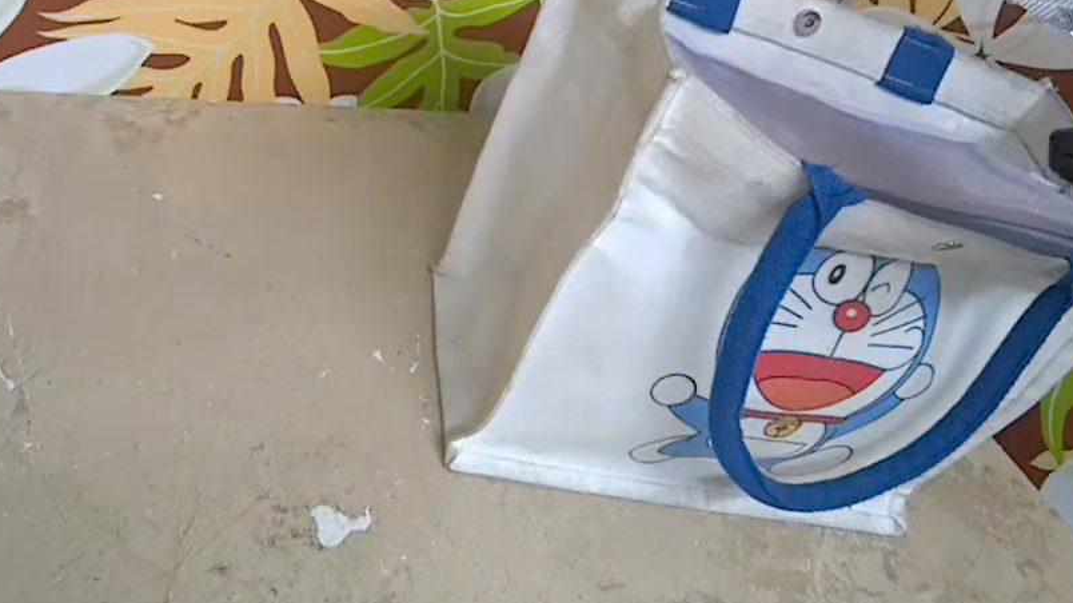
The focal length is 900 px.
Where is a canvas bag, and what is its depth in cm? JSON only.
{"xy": [770, 223], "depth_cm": 37.8}
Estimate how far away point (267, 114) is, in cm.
64.5
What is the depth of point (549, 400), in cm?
45.8
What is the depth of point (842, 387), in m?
0.463
